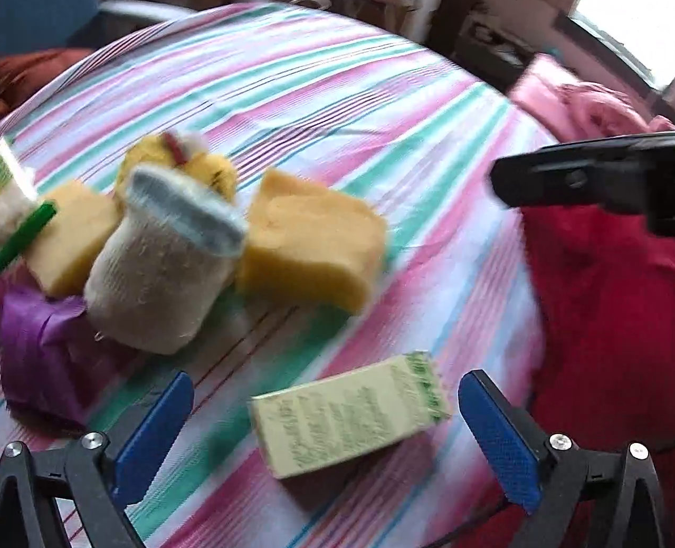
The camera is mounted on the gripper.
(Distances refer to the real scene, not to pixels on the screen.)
As the crow flies, the spot at pixel x=439, y=465 to the spot at pixel x=459, y=58 is 2348 mm.
Between the spot at pixel x=502, y=31 and the spot at pixel x=536, y=300, the lens is nearest to the spot at pixel x=536, y=300.
The spot at pixel x=459, y=58 appears at a camera distance of 1722 mm.
Seen from the camera, the spot at pixel x=208, y=345 lies at a depth of 147 mm.
Of the spot at pixel x=439, y=465 and the spot at pixel x=123, y=307, the camera is closer to the spot at pixel x=123, y=307.
